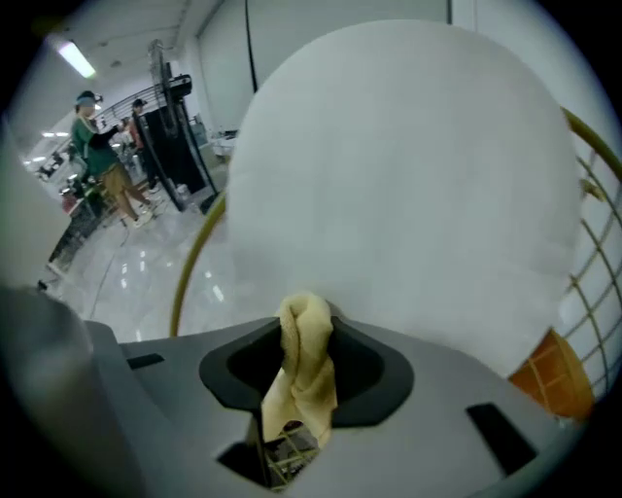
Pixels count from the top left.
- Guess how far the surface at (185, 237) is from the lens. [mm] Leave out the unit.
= 992
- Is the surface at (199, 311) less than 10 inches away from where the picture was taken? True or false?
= False
